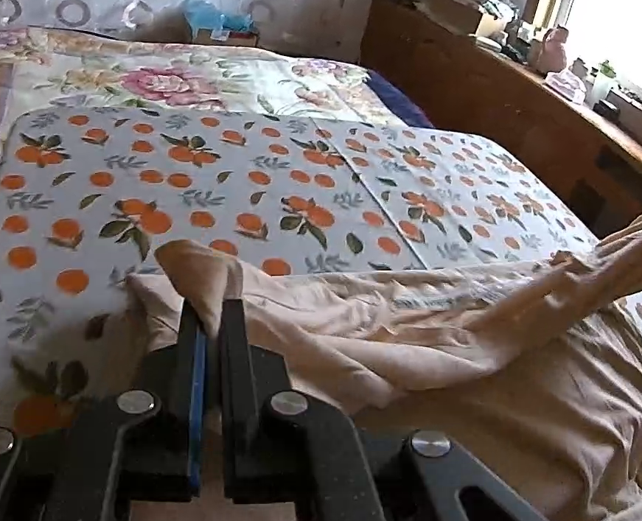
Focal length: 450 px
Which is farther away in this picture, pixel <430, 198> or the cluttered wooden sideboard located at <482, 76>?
the cluttered wooden sideboard located at <482, 76>
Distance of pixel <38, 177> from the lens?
approximately 28.8 cm
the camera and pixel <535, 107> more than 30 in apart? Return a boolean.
true
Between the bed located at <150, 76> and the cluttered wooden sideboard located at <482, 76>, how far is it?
approximately 127.9 cm
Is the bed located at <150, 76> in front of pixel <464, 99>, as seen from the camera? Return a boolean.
true
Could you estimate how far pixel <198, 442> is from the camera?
approximately 7.3 cm
